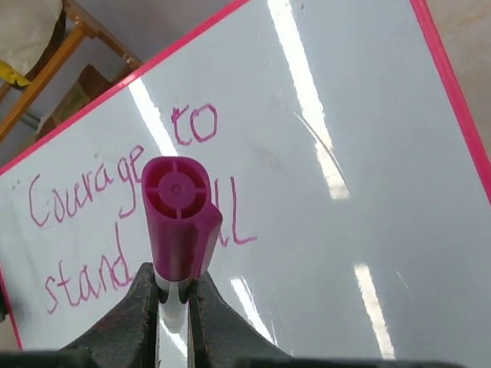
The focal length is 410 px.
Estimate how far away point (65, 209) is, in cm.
34.2
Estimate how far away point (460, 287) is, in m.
0.199
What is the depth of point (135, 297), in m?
0.110
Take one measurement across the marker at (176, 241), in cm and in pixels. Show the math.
Physical size ≈ 1.4 cm
Endpoints: (151, 246), (217, 235)
Apparent size = √((217 − 151)² + (246 − 235)²) = 67 px
